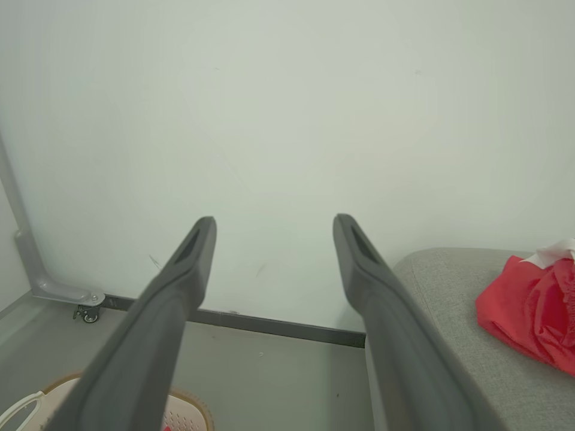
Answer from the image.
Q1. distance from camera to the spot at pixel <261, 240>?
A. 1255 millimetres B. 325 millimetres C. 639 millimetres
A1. C

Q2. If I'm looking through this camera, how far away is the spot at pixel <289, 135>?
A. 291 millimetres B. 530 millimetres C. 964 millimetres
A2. B

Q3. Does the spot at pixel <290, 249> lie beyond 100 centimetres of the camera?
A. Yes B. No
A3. B

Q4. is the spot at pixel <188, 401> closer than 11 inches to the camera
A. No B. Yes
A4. A

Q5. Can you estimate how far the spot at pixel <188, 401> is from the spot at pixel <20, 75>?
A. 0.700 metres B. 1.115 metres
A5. A

